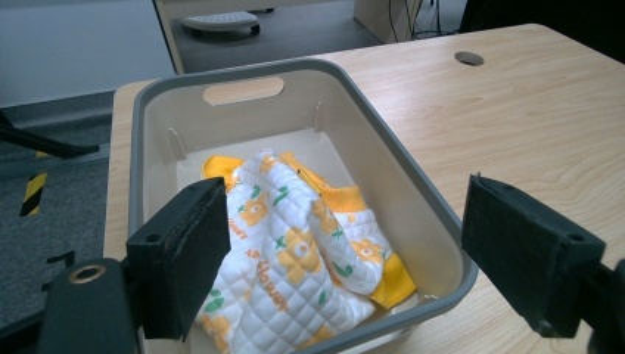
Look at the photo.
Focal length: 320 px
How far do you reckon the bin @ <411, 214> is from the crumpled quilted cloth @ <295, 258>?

Estimated: 107 mm.

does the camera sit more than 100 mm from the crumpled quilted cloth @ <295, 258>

yes

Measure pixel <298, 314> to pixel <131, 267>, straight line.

Roughly 130 mm.

